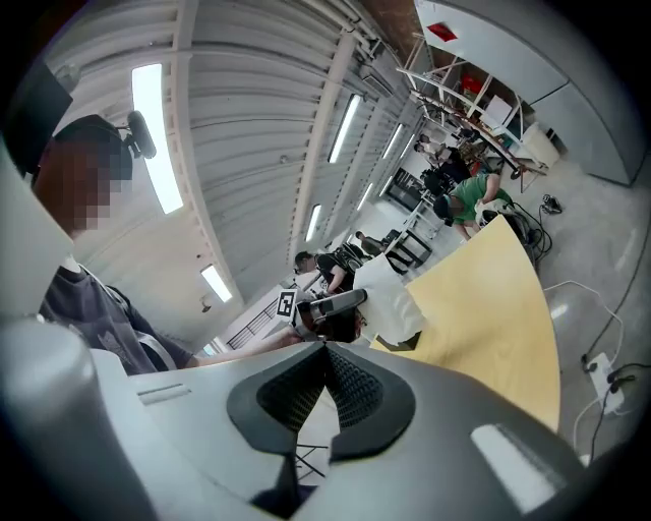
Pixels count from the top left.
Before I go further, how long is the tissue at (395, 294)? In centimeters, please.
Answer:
14.4cm
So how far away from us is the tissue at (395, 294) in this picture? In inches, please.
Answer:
9.0in
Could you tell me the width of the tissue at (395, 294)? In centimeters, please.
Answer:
7.5cm
